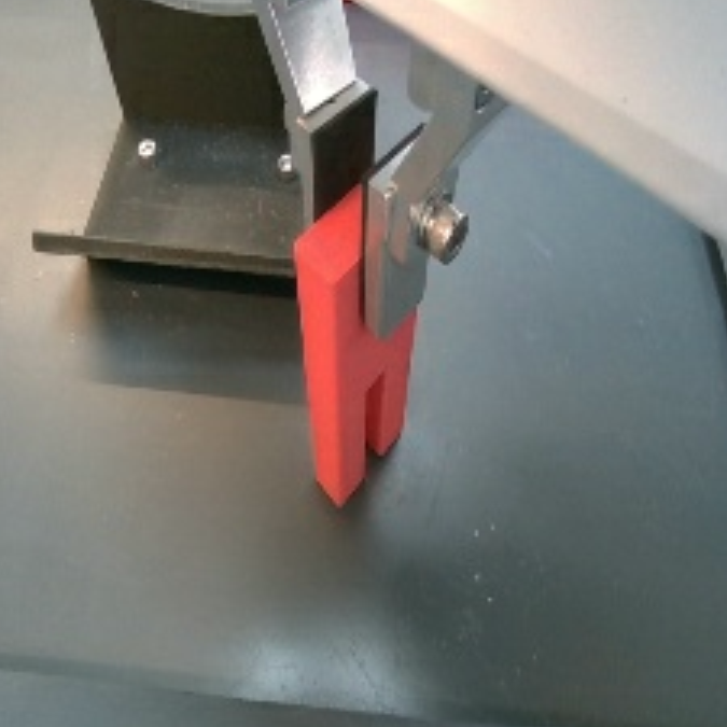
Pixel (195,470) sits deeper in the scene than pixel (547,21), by 5.5in.
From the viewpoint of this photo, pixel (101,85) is 11.8in away.
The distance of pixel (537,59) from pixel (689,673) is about 7.7in.
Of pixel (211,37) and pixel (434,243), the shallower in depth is pixel (434,243).
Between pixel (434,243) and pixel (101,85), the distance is 10.7in.
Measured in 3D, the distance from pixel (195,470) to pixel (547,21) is 7.1in.
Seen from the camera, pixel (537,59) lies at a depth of 2.7in.
